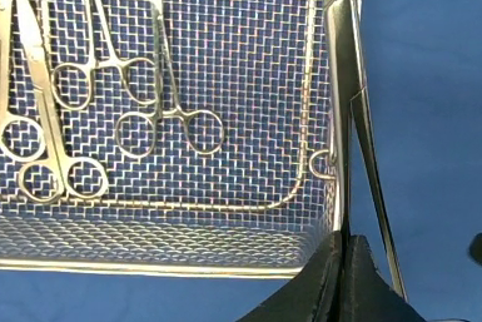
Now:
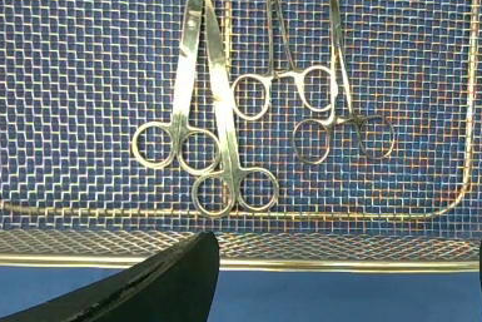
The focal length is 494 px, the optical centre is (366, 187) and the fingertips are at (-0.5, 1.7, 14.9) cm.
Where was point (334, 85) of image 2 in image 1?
[159, 77]
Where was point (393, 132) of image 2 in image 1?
[223, 126]
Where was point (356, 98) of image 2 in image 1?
[183, 91]
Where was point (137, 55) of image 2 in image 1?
out of view
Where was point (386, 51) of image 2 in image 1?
[215, 44]
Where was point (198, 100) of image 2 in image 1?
[18, 87]
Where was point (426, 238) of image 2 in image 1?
[256, 231]
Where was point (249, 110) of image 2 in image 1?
[73, 99]
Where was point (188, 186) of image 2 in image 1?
[14, 172]
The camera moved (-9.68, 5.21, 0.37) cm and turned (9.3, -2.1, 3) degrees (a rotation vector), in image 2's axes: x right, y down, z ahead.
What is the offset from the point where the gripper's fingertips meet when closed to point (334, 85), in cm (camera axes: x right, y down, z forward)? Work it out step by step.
Same point in image 1: (159, 77)
Lens distortion: small
Corrected for the turn = (159, 77) rotated by (-9.3, 2.1, -3) degrees = (181, 170)
Parallax in x = 181 - 334 = -153 px
Pixels from centre = 181 - 366 = -185 px
Depth = (focal length × move right - pixels from centre × move ahead) / parallax = (494 × (-9.68) - (-185) × 0.37) / (-153) = (-4781.92 - (-68.45)) / (-153) = -4713.47 / (-153) = 30.8 cm
Right of the camera = (x - centre x) × depth / focal length = (334 - 366) × 30.8 / 494 = -2.0 cm
Down from the camera = (y - centre y) × depth / focal length = (85 - 187) × 30.8 / 494 = -6.4 cm
From the fingertips = (right, down, depth) - fingertips = (-2.0, -6.4, 30.8) - (-0.5, 1.7, 14.9) = (-1.5, -8.1, 15.9) cm
If I closed now, would that point be between the fingertips? no
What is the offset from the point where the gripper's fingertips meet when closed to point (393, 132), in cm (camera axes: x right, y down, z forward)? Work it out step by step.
Same point in image 1: (223, 126)
Lens distortion: small
Corrected for the turn = (223, 126) rotated by (-9.3, 2.1, -3) degrees = (242, 214)
Parallax in x = 242 - 393 = -151 px
Pixels from centre = 242 - 366 = -124 px
Depth = (focal length × move right - pixels from centre × move ahead) / parallax = (494 × (-9.68) - (-124) × 0.37) / (-151) = (-4781.92 - (-45.88)) / (-151) = -4736.04 / (-151) = 31.4 cm
Right of the camera = (x - centre x) × depth / focal length = (393 - 366) × 31.4 / 494 = 1.7 cm
Down from the camera = (y - centre y) × depth / focal length = (132 - 187) × 31.4 / 494 = -3.5 cm
From the fingertips = (right, down, depth) - fingertips = (1.7, -3.5, 31.4) - (-0.5, 1.7, 14.9) = (2.2, -5.2, 16.5) cm
If I closed now, would that point be between the fingertips? no
